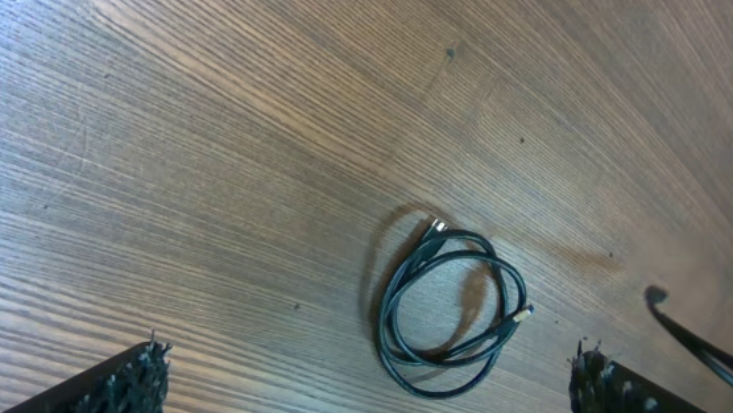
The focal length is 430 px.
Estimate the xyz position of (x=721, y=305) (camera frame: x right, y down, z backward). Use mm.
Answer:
(405, 113, -471)

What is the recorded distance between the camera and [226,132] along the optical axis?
0.219 metres

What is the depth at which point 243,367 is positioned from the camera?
263 mm

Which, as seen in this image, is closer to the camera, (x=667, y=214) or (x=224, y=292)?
(x=224, y=292)

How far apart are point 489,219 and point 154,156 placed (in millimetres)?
214

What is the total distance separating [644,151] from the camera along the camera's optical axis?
13.51 inches

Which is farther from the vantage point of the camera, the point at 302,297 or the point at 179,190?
the point at 302,297

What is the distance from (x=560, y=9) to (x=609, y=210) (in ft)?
0.553

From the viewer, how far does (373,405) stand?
31.3 cm

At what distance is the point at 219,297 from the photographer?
244 mm

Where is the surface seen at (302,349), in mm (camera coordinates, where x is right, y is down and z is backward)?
(-41, 92, -275)

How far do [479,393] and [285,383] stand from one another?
0.173 meters

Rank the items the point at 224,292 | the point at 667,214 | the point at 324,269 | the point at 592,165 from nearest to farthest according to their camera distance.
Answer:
1. the point at 224,292
2. the point at 324,269
3. the point at 592,165
4. the point at 667,214

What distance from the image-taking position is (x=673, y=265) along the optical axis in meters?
0.409

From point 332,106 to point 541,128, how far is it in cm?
15.2

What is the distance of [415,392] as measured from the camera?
313 millimetres

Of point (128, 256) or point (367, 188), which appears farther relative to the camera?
point (367, 188)

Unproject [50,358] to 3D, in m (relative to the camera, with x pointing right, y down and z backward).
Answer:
(-0.163, 0.078, -0.219)

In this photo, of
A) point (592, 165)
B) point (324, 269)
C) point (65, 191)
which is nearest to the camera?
point (65, 191)

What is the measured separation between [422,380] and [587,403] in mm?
255

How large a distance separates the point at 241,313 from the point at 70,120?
131mm

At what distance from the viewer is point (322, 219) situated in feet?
0.832

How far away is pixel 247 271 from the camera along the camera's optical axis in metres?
0.245
